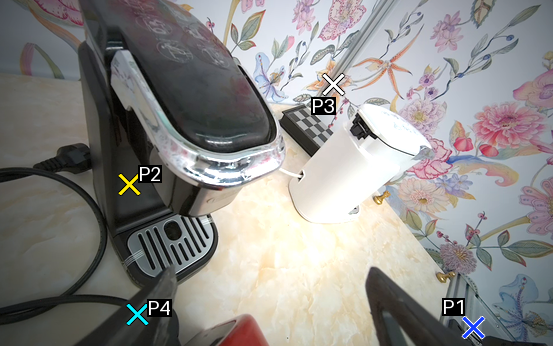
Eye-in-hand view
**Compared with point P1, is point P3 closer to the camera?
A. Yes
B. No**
B

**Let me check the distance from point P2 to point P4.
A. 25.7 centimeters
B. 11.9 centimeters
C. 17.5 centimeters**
C

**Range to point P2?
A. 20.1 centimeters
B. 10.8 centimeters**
A

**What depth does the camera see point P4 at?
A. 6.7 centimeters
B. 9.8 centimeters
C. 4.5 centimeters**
A

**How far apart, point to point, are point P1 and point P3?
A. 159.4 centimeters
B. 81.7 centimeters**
B

